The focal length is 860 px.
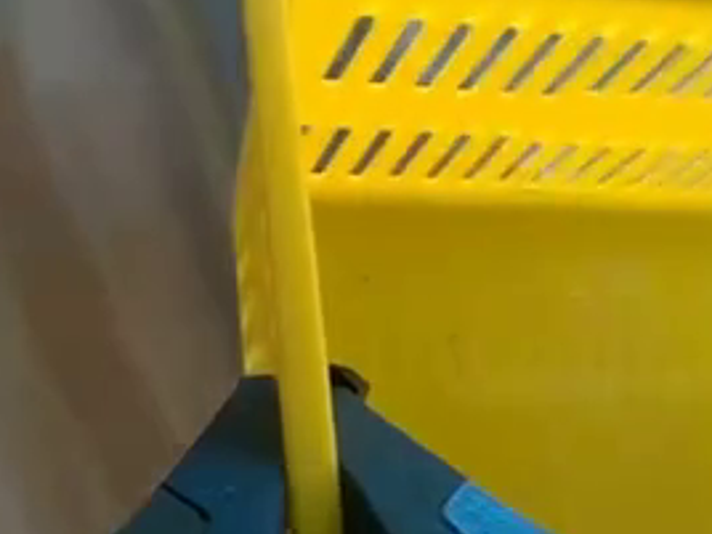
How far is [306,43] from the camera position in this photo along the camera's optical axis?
130 millimetres

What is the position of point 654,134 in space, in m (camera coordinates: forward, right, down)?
(0.180, 0.057, -0.026)

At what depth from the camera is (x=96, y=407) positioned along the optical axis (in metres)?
0.324

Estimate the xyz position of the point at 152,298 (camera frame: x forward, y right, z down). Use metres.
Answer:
(0.341, -0.083, 0.013)

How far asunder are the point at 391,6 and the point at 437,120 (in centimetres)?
3.7

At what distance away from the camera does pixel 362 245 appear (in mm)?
171

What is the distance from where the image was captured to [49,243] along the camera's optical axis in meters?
0.315

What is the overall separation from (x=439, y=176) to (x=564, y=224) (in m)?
0.032

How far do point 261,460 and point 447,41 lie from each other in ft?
0.272

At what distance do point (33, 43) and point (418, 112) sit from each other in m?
0.215

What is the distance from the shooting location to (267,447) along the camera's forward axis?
0.084 meters

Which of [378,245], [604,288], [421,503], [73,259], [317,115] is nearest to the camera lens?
[421,503]

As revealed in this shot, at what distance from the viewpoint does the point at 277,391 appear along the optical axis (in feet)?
0.316

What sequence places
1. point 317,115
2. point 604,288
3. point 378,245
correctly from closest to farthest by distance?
1. point 317,115
2. point 378,245
3. point 604,288

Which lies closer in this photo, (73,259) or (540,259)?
(540,259)

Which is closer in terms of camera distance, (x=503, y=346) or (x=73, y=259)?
(x=503, y=346)

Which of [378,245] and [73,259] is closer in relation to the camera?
[378,245]

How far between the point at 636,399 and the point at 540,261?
0.114ft

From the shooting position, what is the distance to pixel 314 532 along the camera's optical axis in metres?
0.083

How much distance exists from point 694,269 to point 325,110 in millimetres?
101

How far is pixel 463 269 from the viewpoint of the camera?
0.179 meters

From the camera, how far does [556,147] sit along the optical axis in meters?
0.177

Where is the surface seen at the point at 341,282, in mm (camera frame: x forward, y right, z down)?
(167, -3, 3)
